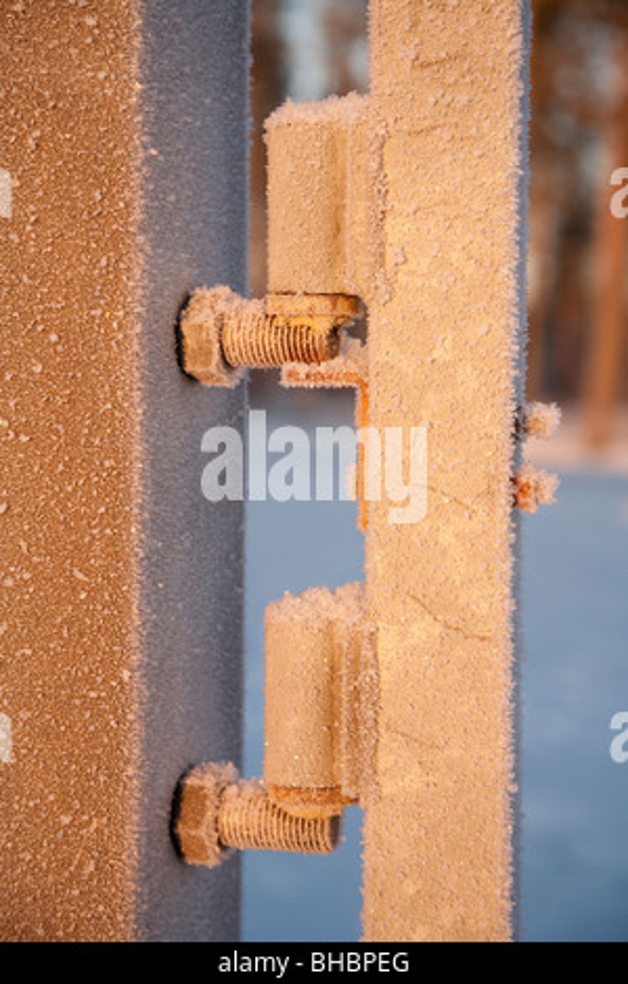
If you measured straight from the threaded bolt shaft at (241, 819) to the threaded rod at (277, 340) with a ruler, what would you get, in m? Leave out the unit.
0.146
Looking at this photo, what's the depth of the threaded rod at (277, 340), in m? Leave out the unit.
0.412
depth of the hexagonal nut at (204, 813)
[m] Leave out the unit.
0.435
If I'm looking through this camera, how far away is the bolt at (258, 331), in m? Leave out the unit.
0.414
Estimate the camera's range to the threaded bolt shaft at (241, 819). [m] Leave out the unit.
0.429
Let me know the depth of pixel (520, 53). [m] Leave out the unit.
0.384
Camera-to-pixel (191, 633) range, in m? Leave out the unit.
0.448
